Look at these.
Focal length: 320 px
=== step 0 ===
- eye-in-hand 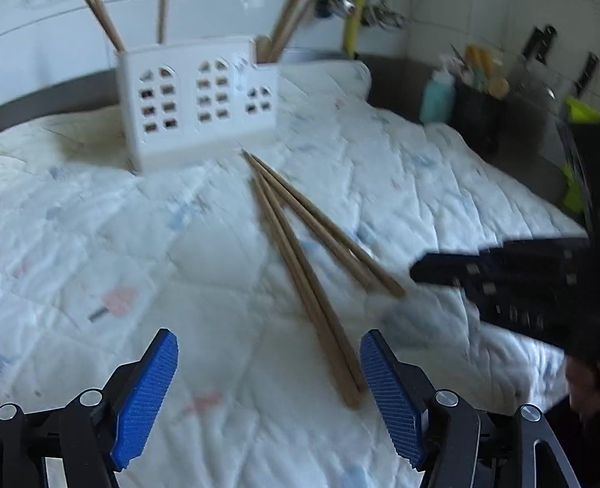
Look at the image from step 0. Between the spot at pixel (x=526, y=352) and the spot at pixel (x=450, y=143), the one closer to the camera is the spot at pixel (x=526, y=352).
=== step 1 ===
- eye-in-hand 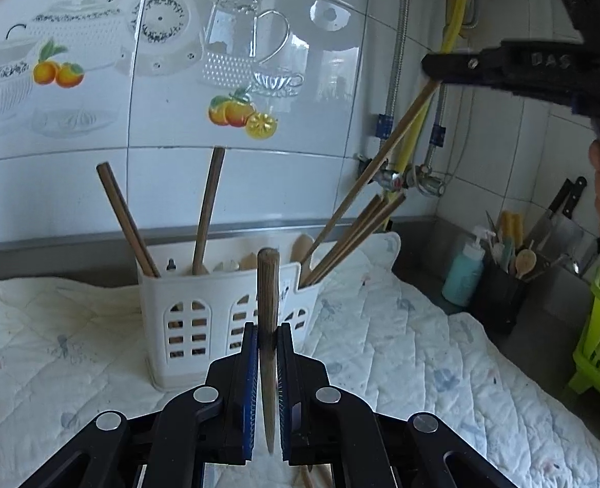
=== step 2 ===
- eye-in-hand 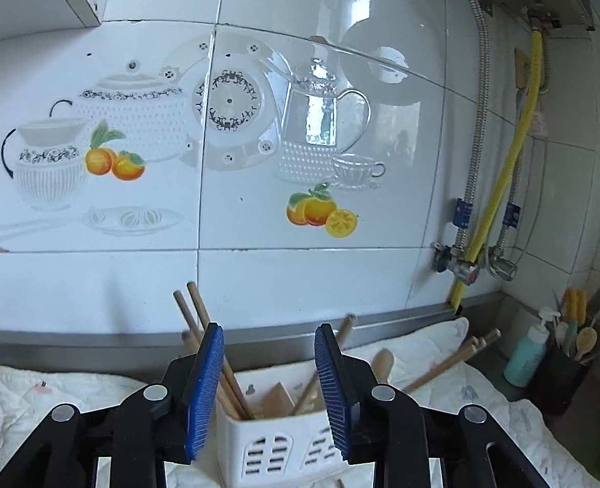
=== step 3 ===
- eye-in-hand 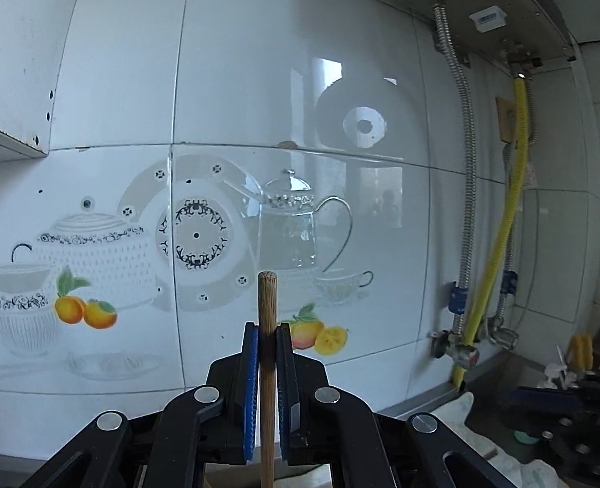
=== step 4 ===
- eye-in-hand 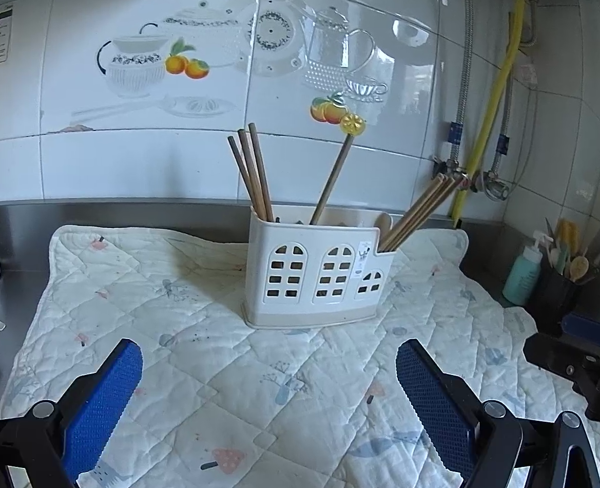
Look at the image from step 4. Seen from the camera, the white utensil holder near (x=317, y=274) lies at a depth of 375 mm.
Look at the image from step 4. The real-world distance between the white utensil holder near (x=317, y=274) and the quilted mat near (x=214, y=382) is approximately 171 mm.
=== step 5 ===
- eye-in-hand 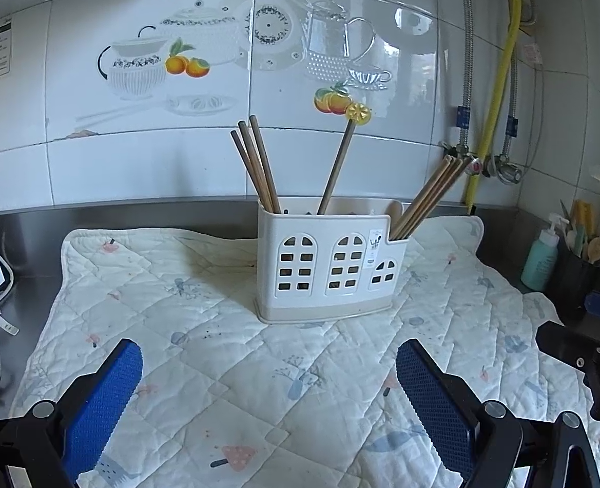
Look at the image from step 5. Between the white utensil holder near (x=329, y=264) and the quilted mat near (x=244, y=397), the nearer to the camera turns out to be the quilted mat.
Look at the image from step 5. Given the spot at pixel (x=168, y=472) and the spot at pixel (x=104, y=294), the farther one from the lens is the spot at pixel (x=104, y=294).
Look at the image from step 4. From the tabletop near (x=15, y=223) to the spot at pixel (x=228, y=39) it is 458 mm.
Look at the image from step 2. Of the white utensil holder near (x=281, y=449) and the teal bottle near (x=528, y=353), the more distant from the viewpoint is the teal bottle.
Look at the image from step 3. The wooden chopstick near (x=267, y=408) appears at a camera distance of 122 mm.
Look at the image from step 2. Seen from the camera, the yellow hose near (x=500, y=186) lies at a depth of 438 mm.
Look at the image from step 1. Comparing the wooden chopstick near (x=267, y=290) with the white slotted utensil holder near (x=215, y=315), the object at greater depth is the white slotted utensil holder.
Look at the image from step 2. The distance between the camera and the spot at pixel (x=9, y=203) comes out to 230 mm.
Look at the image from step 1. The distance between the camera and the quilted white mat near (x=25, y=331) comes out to 276 mm.
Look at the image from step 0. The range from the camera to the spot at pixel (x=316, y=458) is 124 mm.
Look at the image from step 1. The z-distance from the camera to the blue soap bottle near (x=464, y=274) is 568 mm.
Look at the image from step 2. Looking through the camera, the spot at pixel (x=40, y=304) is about 276 mm away.
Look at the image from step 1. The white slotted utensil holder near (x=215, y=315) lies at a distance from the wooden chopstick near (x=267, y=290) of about 171 mm.
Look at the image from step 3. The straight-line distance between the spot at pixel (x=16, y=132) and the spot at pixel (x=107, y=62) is 128 mm.
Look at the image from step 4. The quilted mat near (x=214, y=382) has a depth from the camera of 291 mm.
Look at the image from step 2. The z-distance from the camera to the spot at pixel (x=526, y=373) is 465 mm.
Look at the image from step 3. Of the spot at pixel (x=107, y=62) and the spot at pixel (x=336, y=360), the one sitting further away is the spot at pixel (x=336, y=360).
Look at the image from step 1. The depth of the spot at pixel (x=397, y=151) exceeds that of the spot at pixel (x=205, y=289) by 303 mm.
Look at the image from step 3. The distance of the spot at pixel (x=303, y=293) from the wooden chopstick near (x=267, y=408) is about 223 mm.
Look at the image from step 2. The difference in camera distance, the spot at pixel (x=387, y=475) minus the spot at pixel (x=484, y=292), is -540 mm.
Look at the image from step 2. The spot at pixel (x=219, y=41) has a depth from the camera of 273 mm.
